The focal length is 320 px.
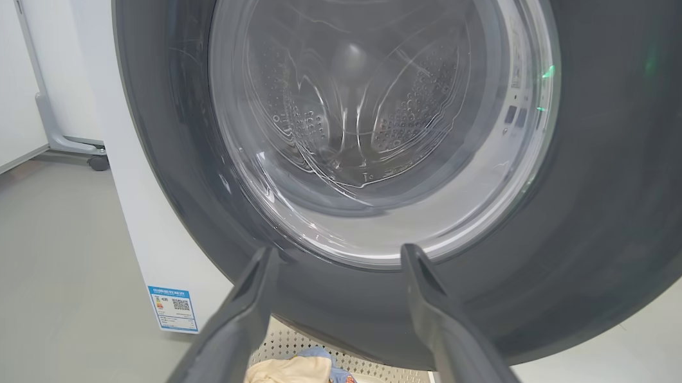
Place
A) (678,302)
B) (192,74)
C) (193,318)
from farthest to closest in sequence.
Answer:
(678,302), (193,318), (192,74)

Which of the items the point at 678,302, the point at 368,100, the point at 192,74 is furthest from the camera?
the point at 678,302

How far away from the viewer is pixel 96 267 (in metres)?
0.66

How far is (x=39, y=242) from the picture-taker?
27.30 inches

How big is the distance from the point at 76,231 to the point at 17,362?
1.225 feet

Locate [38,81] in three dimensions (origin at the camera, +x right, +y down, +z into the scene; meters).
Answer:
(-0.919, -0.339, 0.927)

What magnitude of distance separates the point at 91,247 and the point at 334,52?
737mm

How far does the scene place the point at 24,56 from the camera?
2.861ft

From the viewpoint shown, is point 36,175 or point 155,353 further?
point 36,175

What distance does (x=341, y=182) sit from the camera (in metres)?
0.44

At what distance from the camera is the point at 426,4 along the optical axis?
1.096 ft

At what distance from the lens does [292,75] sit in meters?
0.37

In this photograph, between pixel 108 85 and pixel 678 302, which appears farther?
pixel 678 302

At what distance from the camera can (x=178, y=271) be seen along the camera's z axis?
18.10 inches

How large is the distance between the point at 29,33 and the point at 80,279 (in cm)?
77.0

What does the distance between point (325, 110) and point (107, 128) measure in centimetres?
25.4

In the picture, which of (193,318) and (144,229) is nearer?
(144,229)

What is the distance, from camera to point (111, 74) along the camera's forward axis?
33.3 centimetres

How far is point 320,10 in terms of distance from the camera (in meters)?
0.34

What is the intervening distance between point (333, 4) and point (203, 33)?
13.2 centimetres

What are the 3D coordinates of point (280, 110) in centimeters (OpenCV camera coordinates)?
(-7.3, -9.6, 38.9)

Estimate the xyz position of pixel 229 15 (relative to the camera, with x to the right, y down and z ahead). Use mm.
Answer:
(-108, -170, 313)

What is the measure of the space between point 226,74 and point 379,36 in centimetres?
17.1
